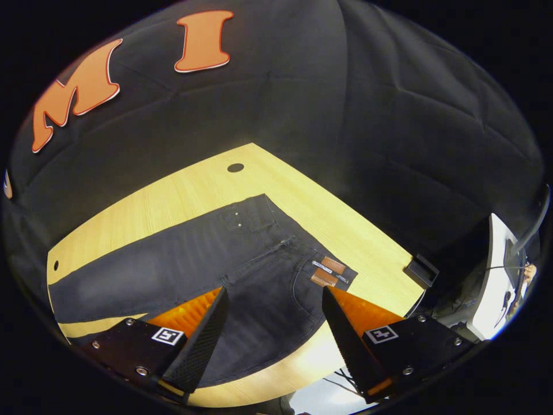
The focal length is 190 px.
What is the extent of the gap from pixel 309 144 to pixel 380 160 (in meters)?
0.31

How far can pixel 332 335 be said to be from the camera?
20.6cm

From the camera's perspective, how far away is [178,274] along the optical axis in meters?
0.29

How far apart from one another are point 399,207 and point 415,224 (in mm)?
127

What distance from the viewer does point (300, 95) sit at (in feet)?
1.88

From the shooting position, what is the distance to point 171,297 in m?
0.25

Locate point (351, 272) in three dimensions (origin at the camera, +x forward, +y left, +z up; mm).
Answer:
(283, -131, -127)

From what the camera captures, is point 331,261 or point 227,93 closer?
point 331,261

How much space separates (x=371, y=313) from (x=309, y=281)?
197 millimetres

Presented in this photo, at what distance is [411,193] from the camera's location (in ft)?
2.04

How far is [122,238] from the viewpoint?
1.186 ft

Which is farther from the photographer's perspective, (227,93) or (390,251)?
(227,93)

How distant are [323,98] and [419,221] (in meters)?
0.72

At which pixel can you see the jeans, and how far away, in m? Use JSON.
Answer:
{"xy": [271, 271], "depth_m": 0.292}

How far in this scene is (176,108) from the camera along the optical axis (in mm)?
392

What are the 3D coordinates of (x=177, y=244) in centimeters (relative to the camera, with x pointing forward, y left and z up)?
(34.7, 21.3, -8.9)

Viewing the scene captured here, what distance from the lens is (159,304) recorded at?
0.24 m

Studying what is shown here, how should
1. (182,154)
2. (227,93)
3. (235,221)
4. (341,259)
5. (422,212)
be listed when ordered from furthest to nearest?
(422,212) > (182,154) > (227,93) > (235,221) > (341,259)
